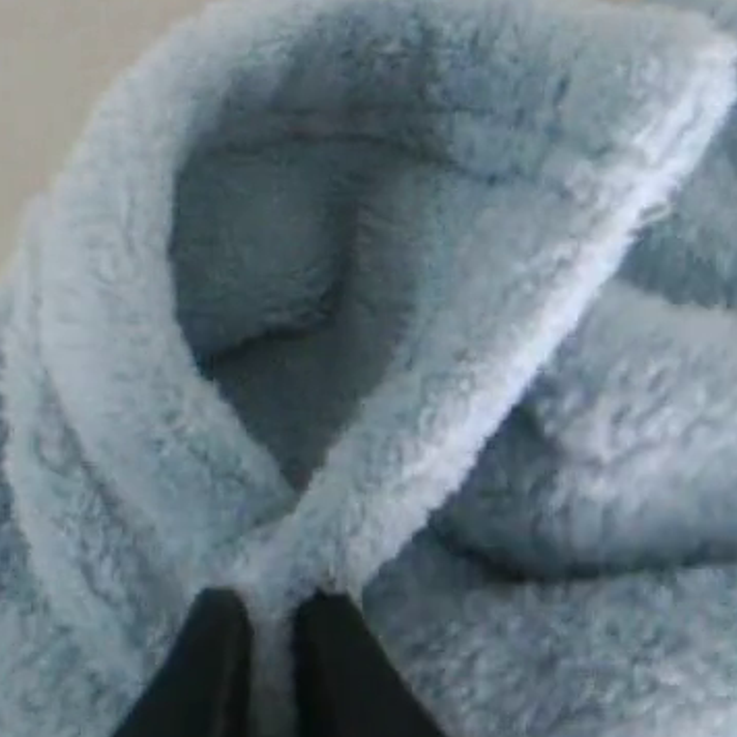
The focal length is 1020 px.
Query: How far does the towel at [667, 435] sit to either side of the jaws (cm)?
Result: right: 4.9
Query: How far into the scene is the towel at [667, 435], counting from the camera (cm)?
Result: 12.6
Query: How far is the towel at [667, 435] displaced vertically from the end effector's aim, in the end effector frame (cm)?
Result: up: 2.3
